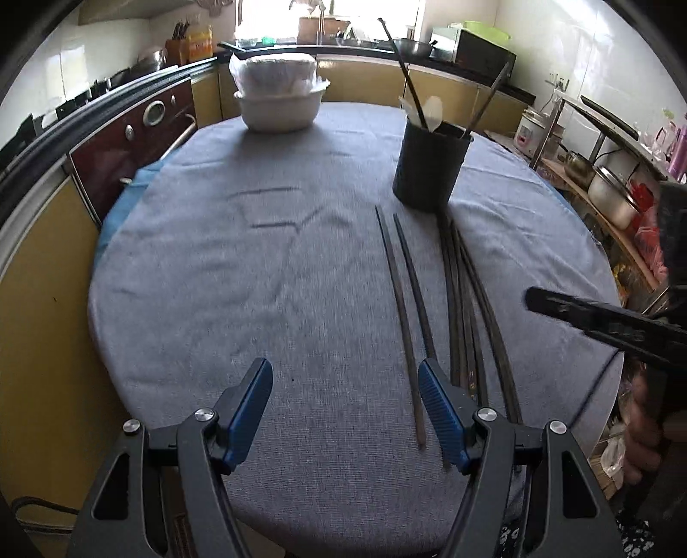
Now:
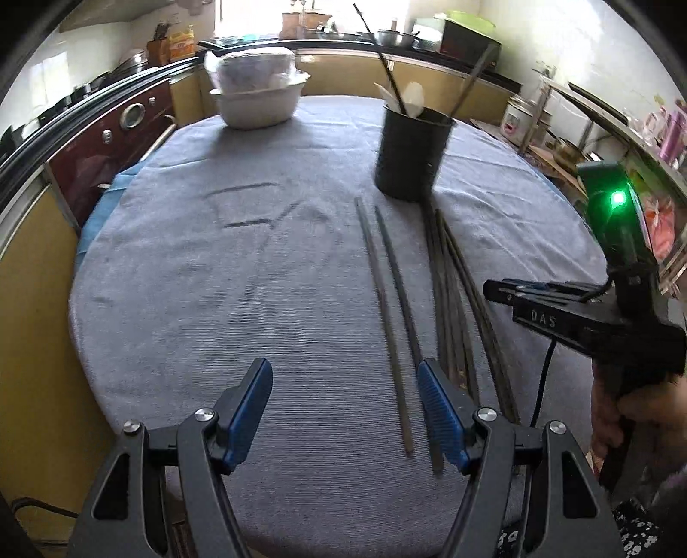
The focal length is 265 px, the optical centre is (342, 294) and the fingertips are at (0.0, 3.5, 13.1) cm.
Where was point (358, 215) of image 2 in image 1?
[378, 222]
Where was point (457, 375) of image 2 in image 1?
[468, 375]
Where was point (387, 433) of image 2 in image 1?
[402, 426]
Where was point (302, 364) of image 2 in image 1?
[324, 359]
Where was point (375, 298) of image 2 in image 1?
[393, 301]
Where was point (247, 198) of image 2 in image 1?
[271, 201]
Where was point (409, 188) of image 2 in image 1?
[426, 199]
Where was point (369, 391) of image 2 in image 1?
[387, 387]
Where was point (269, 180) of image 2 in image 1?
[292, 184]
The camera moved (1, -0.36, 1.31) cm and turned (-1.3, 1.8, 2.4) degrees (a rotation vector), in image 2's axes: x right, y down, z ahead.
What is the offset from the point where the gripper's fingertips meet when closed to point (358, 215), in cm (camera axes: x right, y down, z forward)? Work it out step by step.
Match in image 1: (378, 222)
Lens distortion: small
Without the rotation = (378, 222) rotated by (1.3, -1.8, -2.4) degrees = (367, 214)
Disparity in x = 367 - 358 = 9 px, too small to triangulate
Depth by eye ≈ 25.9 cm
Right of the camera ≈ 1.6 cm
Down from the camera ≈ -8.0 cm
Offset = (right, down, depth) - fingertips = (1.6, -8.0, 25.9) - (0.0, 3.5, 13.1) = (1.6, -11.5, 12.8) cm
Would the fingertips close on that exact spot? no
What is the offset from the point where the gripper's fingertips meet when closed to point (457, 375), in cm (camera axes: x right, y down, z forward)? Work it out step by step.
Match in image 1: (468, 375)
Lens distortion: too large to triangulate
Depth by eye ≈ 17.1 cm
Right of the camera ≈ 8.3 cm
Down from the camera ≈ 5.8 cm
Offset = (right, down, depth) - fingertips = (8.3, 5.8, 17.1) - (0.0, 3.5, 13.1) = (8.3, 2.3, 4.0) cm
Would the fingertips close on that exact spot? no
